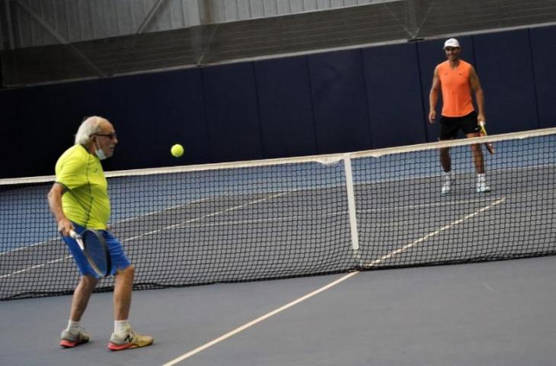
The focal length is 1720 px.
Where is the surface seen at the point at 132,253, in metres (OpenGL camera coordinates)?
(-1.45, -0.70, -17.17)

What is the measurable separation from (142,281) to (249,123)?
18235 mm

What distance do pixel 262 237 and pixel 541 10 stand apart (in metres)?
14.1

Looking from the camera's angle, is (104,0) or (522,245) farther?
(104,0)

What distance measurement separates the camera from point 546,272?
12.3 metres

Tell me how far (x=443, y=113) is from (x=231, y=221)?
279 centimetres

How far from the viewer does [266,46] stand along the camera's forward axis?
3262 cm

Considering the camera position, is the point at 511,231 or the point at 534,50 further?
the point at 534,50

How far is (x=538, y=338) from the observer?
9206 millimetres

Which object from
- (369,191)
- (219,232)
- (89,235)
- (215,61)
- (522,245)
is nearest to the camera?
(89,235)

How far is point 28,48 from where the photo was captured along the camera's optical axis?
1376 inches

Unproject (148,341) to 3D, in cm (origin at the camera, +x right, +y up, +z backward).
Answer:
(-80, -98, -1064)

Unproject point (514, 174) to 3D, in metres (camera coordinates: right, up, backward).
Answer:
(3.01, 0.10, -21.95)

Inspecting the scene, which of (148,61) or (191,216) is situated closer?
(191,216)

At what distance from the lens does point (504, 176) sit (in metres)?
22.0

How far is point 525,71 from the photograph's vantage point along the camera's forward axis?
3044 centimetres

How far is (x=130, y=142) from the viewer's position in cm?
3395

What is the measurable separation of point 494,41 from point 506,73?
618 millimetres

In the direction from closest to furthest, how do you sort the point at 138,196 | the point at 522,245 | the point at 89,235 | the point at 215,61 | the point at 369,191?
the point at 89,235 < the point at 522,245 < the point at 369,191 < the point at 138,196 < the point at 215,61

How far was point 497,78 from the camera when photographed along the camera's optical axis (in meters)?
30.7

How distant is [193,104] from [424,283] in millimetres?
20961

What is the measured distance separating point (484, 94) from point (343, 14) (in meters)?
3.13

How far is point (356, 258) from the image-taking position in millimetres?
14274
